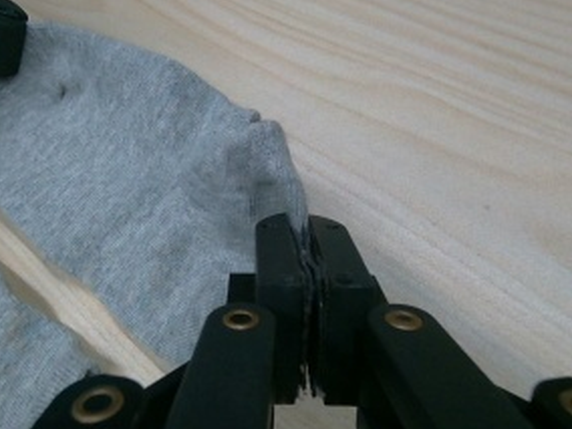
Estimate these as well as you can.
How far is pixel [232, 371] from the sock near [123, 202]?
~9.8 cm

Tell me which of the sock near [123, 202] and pixel [295, 282] is more distant from the lens.
the sock near [123, 202]

Determine whether pixel [337, 242] or pixel [5, 256] is closer to the camera.
pixel [337, 242]

Compute the depth of pixel [168, 274] in camera coordinates.
~11.9 cm

